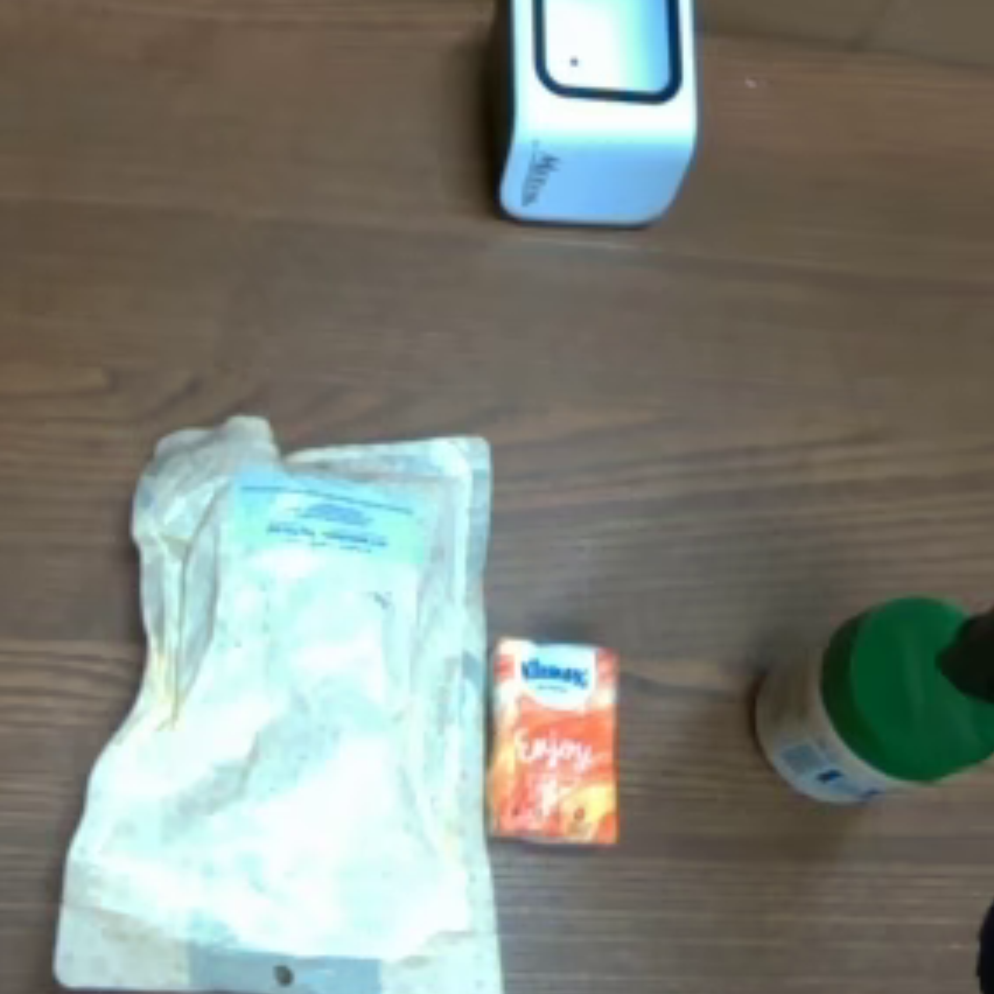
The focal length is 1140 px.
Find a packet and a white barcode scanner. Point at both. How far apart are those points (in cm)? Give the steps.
Packet: at (551, 785), depth ~ 43.1 cm
White barcode scanner: at (596, 5), depth ~ 52.8 cm
Difference in the image plane ~ 34.0 cm
Depth difference = 52.8 - 43.1 = 9.7 cm
Total distance = sqrt(difference in the image plane**2 + depth difference**2) = sqrt(34.0**2 + 9.7**2) = 35.4 cm
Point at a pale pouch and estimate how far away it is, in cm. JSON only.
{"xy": [278, 876], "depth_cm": 40.3}
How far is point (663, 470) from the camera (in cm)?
52.7
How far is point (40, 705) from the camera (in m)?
0.433
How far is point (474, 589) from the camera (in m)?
0.475
